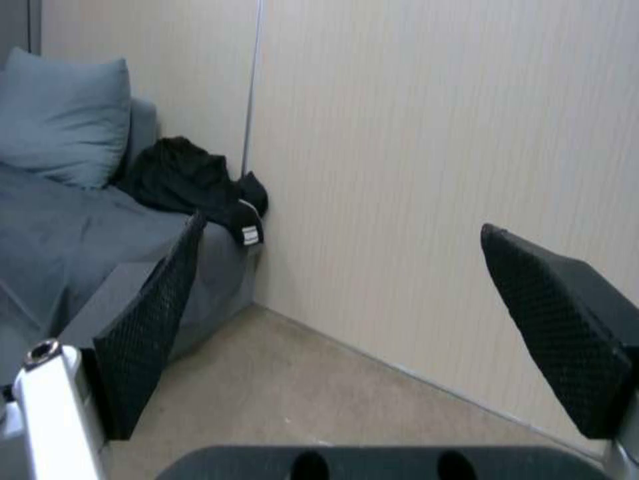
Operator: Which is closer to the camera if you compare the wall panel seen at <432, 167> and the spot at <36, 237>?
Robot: The spot at <36, 237> is closest.
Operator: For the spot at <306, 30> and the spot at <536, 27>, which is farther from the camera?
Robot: The spot at <306, 30> is further.
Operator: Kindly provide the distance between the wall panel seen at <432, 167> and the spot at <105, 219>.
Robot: The distance is about 96.2 cm.
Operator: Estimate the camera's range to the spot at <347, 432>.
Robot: Its depth is about 83.0 cm.
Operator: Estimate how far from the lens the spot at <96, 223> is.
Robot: It's about 83.1 cm away.
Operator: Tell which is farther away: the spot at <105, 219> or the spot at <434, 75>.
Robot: Farther: the spot at <434, 75>
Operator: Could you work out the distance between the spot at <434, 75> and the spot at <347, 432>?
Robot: My estimate is 82.8 cm.
